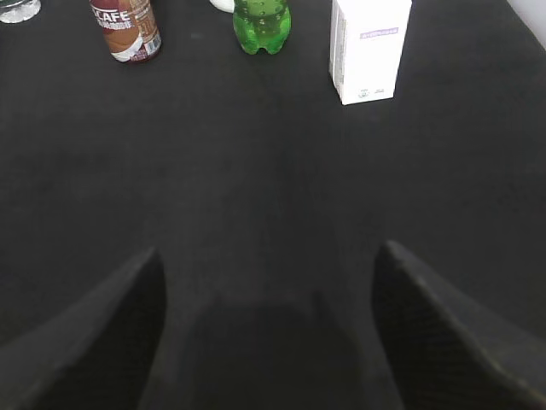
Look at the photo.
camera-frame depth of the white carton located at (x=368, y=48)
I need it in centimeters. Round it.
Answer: 34 centimeters
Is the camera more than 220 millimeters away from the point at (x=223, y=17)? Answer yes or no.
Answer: yes
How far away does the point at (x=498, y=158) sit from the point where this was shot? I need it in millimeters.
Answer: 339 millimeters
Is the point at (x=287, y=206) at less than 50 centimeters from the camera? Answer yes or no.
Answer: yes
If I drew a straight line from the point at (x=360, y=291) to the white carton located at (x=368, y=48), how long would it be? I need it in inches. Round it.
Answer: 8 inches
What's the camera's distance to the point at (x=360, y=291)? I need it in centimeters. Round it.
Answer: 28 centimeters
